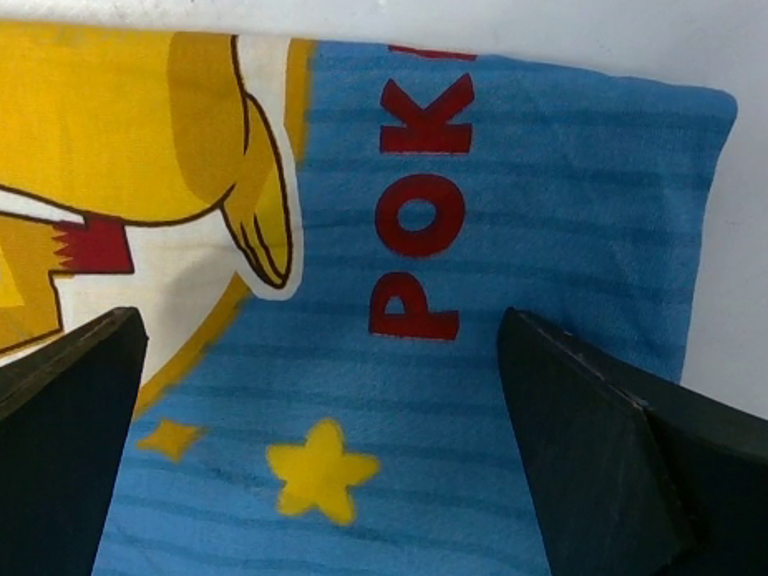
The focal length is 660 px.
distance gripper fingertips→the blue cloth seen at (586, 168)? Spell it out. three inches
